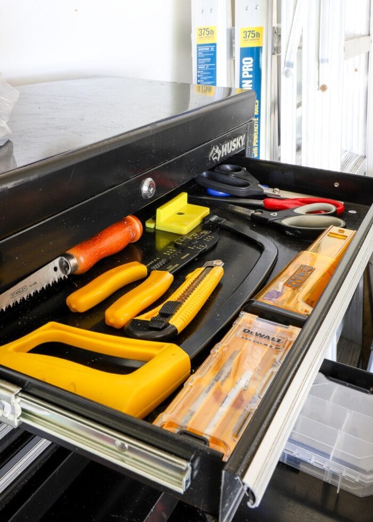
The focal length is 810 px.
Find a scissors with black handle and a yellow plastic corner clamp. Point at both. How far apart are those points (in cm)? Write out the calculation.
Scissors with black handle: at (251, 189), depth ≈ 108.0 cm
Yellow plastic corner clamp: at (179, 215), depth ≈ 102.5 cm
Gap across the image ≈ 10.3 cm
Depth gap = 108.0 − 102.5 = 5.5 cm
Total distance = √(gap across the image² + depth gap²) = √(10.3² + 5.5²) = 11.7 cm
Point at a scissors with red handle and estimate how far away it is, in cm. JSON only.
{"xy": [274, 202], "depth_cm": 106.0}
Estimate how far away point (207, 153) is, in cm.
103.2
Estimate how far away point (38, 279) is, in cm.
84.7
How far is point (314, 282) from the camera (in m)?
0.86
